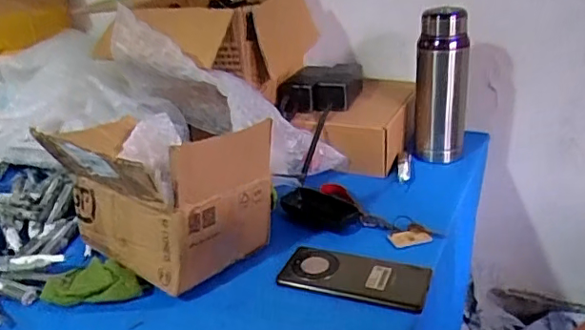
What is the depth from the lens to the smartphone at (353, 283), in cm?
60.9
